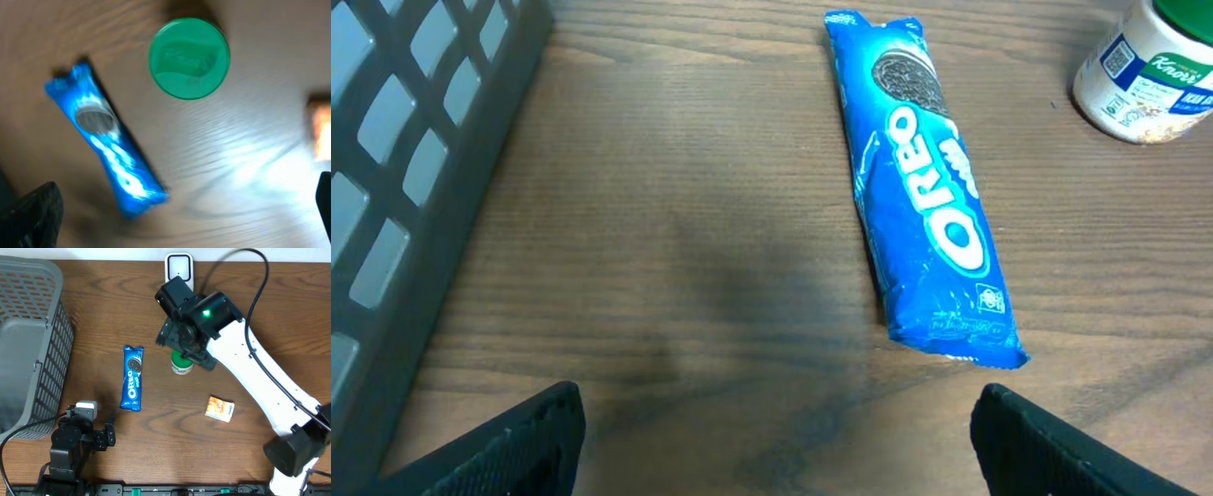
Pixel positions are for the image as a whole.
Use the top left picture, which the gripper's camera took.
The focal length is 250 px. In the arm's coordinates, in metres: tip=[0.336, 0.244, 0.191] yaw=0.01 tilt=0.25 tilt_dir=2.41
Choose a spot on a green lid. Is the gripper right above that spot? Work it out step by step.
Green lid: pixel (190, 58)
Where the gripper would land: (217, 94)
Error right in the image ≈ -0.017 m
Error up in the image ≈ 0.046 m
Image right, in the arm's axes = (cos(yaw), sin(yaw)) = (cos(0.01), sin(0.01)) = (1.000, 0.010)
Image up, in the arm's axes = (-sin(yaw), cos(yaw)) = (-0.010, 1.000)
Move = error right × image right + error up × image up = -0.017 × (1.000, 0.010) + 0.046 × (-0.010, 1.000) = (-0.017, 0.046) m
Goal = tip + move = (0.336, 0.244) + (-0.017, 0.046) = (0.319, 0.290) m
Distance to move = √((-0.017)² + 0.046²) = 0.049 m
Lined up (within 0.02 m)? 0.049 ≥ 0.02, so no
